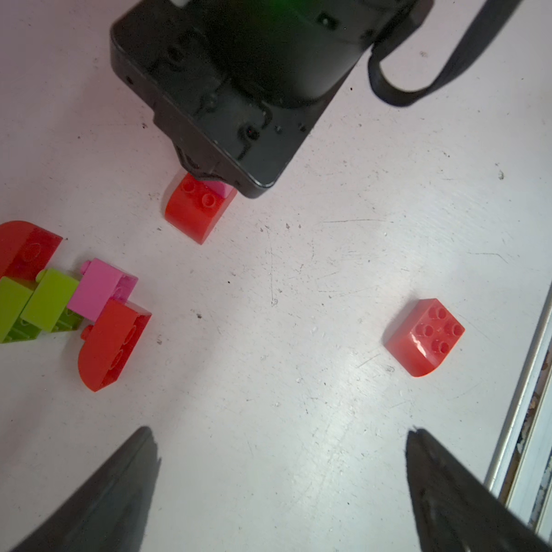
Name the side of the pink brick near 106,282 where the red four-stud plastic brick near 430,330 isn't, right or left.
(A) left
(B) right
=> A
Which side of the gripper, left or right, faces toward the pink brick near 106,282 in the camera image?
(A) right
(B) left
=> B
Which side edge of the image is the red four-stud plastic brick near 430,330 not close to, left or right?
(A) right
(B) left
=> B
